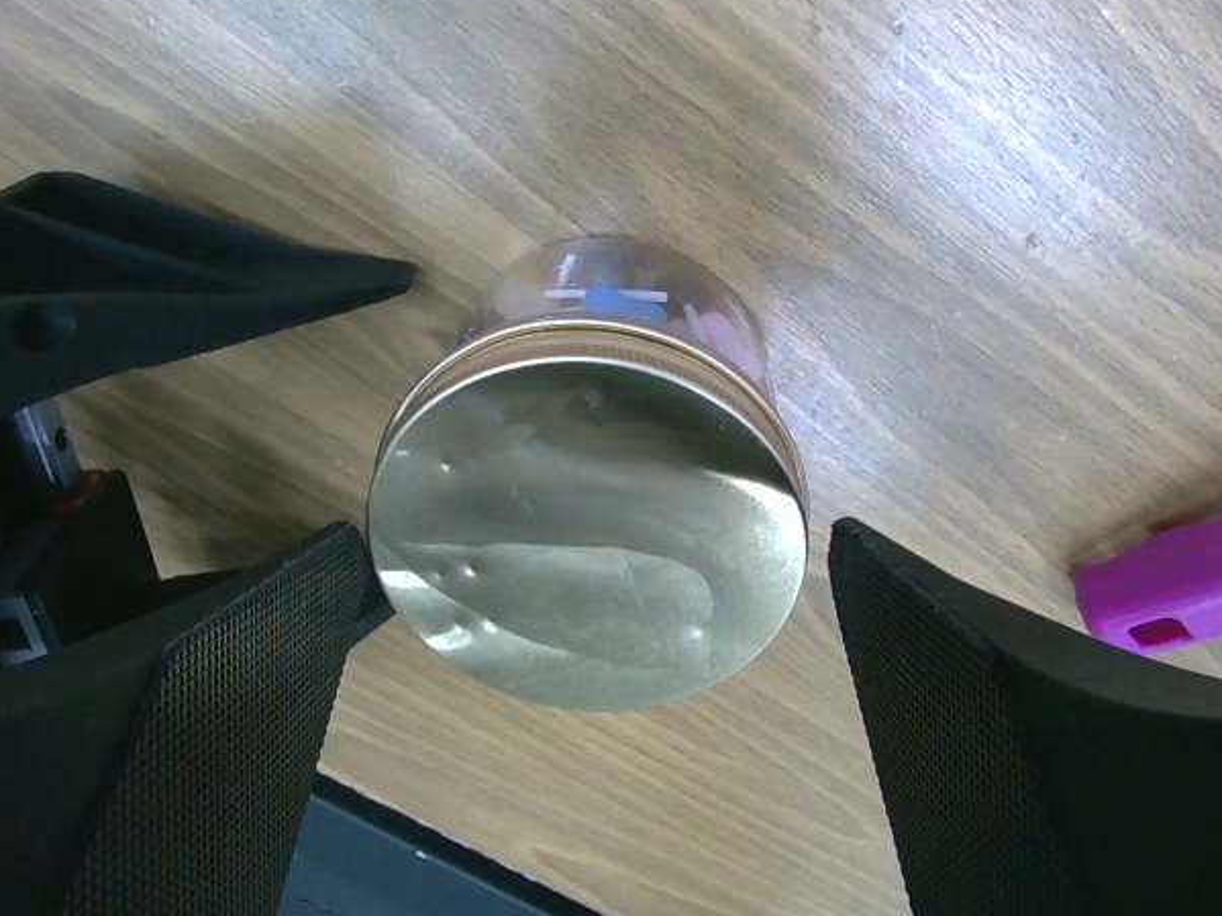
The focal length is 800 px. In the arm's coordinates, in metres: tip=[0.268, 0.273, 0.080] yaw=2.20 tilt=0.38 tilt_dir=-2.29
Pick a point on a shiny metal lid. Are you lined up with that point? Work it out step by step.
Shiny metal lid: at (588, 533)
Spot straight below the gripper: (591, 536)
Gap right in the image ≈ 0.001 m
Gap up in the image ≈ 0.003 m
Image right, in the arm's axes = (cos(yaw), sin(yaw)) = (cos(2.20), sin(2.20)) = (-0.589, 0.808)
Image up, in the arm's axes = (-sin(yaw), cos(yaw)) = (-0.808, -0.589)
Move = gap right * image right + gap up * image up = 0.001 * (-0.589, 0.808) + 0.003 * (-0.808, -0.589) = (-0.003, -0.001) m
Target = tip + move = (0.268, 0.273) + (-0.003, -0.001) = (0.265, 0.272) m
Length of the move = sqrt((-0.003)^2 + (-0.001)^2) = 0.003 m
Lined up (within 0.02 m)? 0.003 < 0.02, so yes
